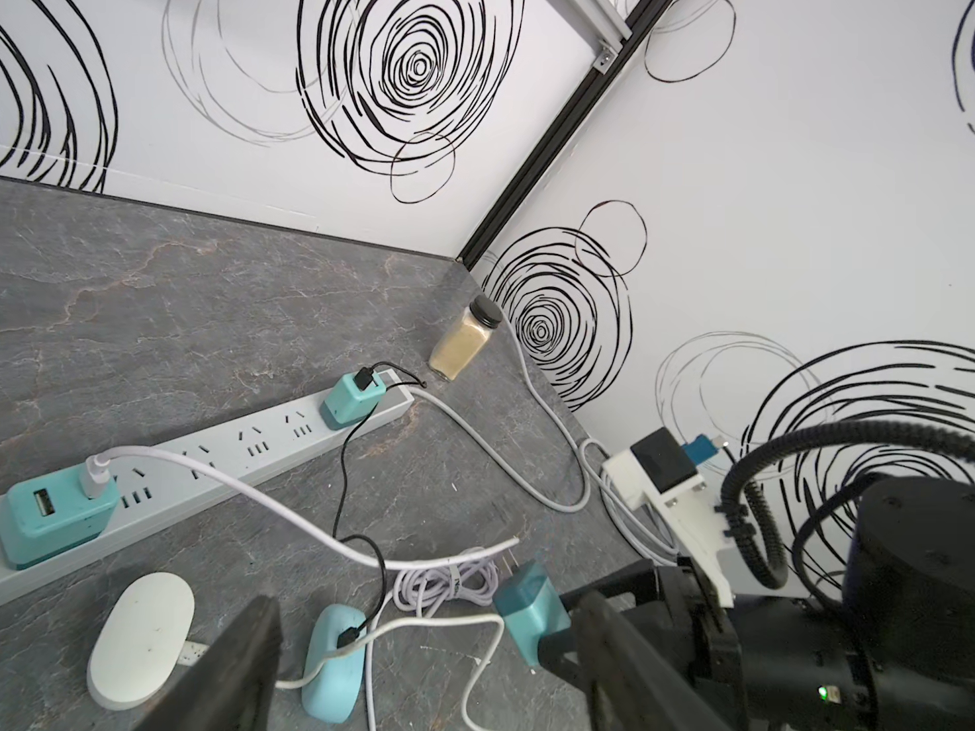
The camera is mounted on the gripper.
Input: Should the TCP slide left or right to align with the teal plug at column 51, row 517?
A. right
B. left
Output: B
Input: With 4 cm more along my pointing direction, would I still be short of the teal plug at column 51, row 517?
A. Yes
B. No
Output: A
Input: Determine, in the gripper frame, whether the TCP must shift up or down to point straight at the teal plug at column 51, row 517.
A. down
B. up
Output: A
